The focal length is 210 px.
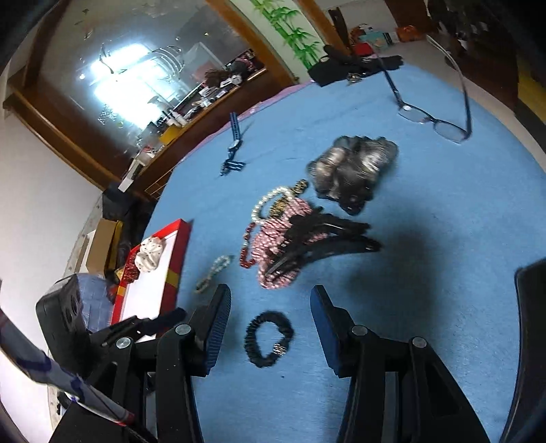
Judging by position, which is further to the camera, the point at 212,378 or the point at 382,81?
the point at 382,81

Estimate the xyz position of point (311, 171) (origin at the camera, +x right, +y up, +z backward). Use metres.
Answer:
(0.048, 0.074, -0.230)

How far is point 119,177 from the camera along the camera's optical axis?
1158mm

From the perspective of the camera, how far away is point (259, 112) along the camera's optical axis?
56.8 cm

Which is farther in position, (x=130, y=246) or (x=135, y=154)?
(x=135, y=154)

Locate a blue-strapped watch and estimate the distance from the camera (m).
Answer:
(233,146), 0.494 m

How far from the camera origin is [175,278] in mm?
343

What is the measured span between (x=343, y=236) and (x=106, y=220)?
138.8 cm

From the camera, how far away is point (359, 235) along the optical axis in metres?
0.186

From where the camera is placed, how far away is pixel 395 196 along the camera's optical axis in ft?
0.635

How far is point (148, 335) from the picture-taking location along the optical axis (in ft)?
0.625

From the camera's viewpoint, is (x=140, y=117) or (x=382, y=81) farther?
(x=140, y=117)

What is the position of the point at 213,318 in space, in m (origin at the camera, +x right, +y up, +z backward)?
(-0.025, -0.037, -0.087)

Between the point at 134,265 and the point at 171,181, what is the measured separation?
1.263 feet

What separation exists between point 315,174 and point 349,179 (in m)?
0.060

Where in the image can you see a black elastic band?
(270, 337)

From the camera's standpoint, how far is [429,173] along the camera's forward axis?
0.177 meters

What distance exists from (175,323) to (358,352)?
214 millimetres

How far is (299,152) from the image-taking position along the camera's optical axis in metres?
0.334
